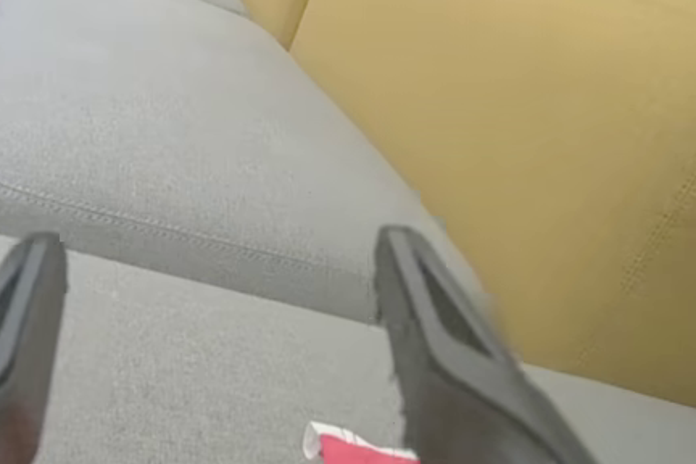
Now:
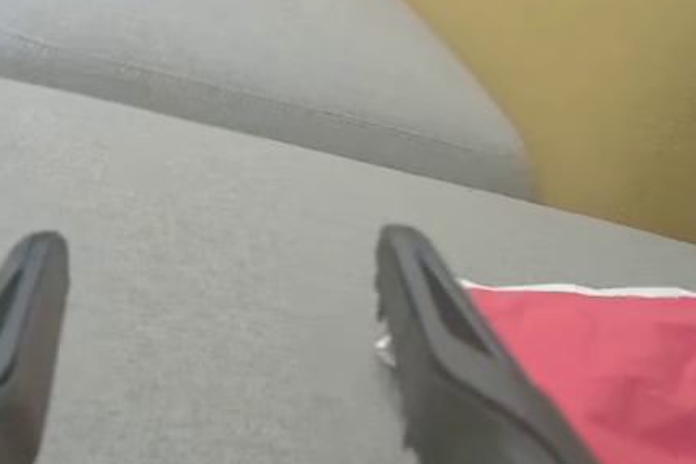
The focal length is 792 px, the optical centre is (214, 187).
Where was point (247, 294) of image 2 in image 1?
out of view
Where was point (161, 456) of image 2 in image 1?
out of view
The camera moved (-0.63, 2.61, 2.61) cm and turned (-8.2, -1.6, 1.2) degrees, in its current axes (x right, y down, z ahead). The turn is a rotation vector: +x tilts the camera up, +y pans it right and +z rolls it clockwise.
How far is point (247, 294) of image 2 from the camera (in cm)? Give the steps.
In image 1: out of view, so can't triangulate
Estimated depth ≈ 32.3 cm
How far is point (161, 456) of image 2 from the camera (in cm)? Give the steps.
In image 1: out of view, so can't triangulate
Estimated depth ≈ 24.3 cm
